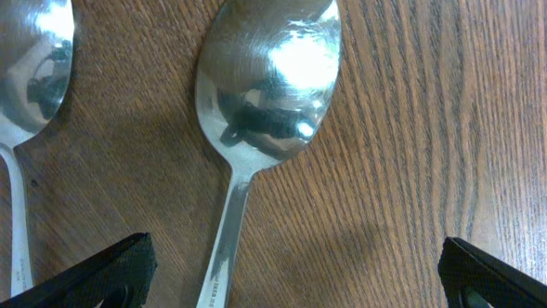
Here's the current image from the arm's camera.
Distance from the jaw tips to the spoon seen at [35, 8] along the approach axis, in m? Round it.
0.03 metres from the fingertips.
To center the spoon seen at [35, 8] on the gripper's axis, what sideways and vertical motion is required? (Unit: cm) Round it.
Go 8 centimetres left and 7 centimetres up.
